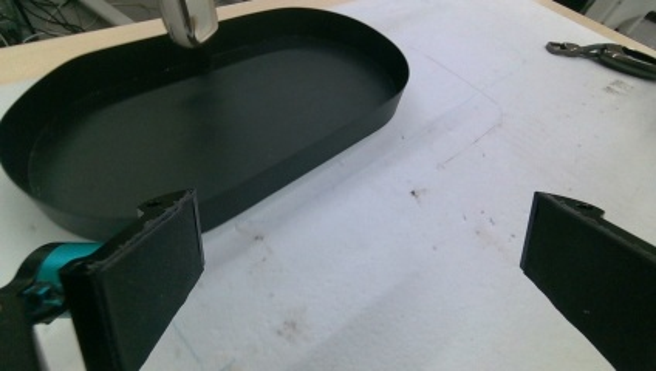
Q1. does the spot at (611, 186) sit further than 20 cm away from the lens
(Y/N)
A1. Y

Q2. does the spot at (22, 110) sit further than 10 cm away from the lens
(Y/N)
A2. Y

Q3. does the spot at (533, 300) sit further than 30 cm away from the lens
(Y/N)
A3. N

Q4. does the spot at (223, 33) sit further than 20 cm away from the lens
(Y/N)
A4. Y

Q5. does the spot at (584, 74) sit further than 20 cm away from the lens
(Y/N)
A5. Y

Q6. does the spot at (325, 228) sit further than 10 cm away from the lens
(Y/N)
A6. Y

